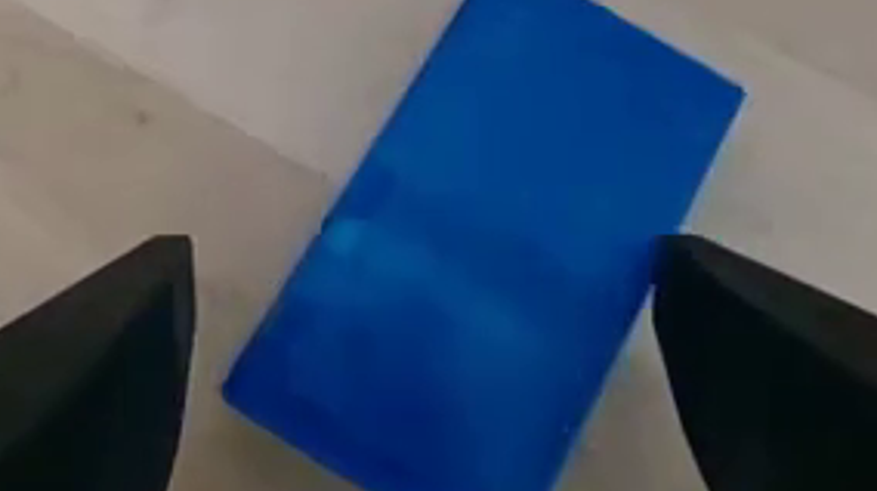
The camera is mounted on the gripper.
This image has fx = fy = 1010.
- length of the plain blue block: 2.4 inches.
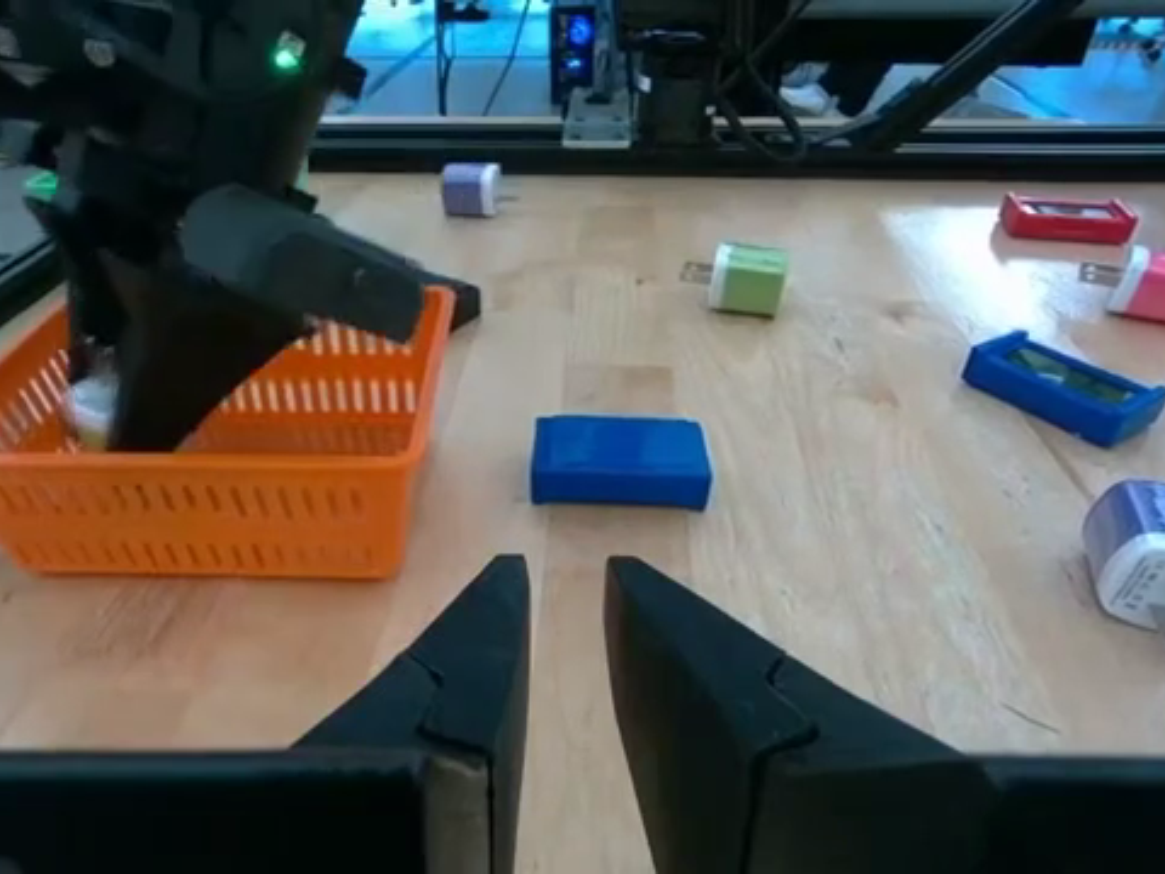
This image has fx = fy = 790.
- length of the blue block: 2.4 inches.
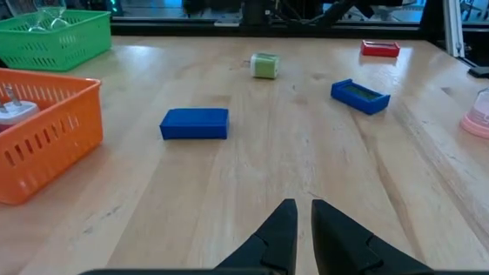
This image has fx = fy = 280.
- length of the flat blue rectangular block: 2.5 inches.
